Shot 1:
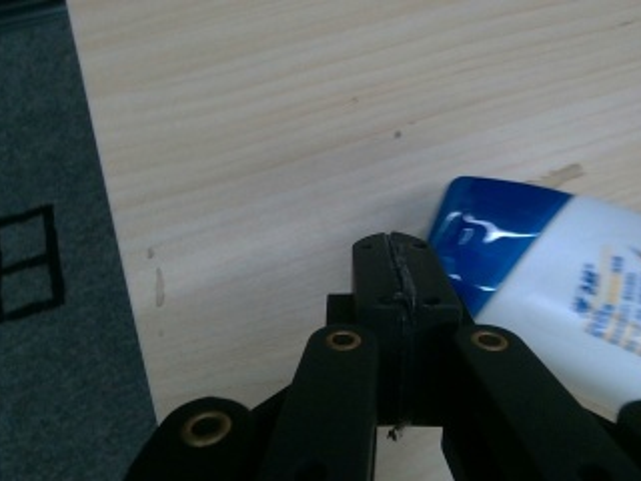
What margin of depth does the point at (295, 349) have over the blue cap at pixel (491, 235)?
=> 0.022 m
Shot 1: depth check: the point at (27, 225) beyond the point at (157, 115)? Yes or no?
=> Yes
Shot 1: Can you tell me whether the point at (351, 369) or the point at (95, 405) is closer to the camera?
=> The point at (351, 369)
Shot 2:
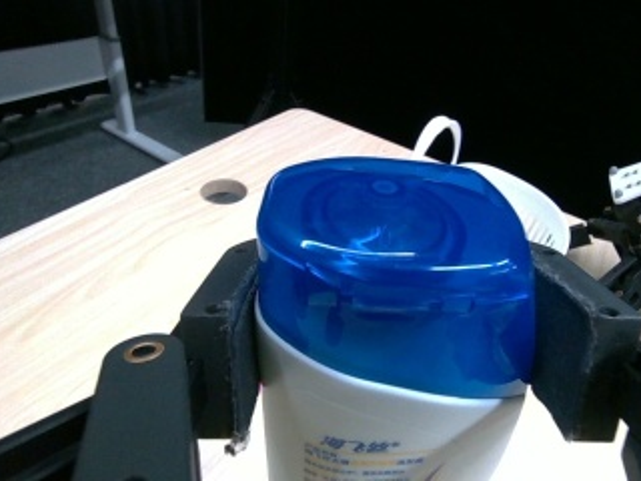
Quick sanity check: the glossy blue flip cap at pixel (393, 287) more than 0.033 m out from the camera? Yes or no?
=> Yes
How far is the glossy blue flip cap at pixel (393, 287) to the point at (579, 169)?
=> 1.266 m
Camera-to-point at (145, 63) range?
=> 2.142 m
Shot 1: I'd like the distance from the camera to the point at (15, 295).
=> 0.817 m
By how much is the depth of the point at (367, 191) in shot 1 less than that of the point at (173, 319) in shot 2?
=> 0.185 m
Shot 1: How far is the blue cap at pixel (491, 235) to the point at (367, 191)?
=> 0.052 m
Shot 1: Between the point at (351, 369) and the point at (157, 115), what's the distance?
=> 0.146 m
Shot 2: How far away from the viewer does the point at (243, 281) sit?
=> 0.082 m
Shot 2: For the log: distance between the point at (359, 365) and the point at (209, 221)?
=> 0.390 m
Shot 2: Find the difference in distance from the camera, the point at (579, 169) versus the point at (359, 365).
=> 1.043 m
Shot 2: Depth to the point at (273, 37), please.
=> 1.490 m
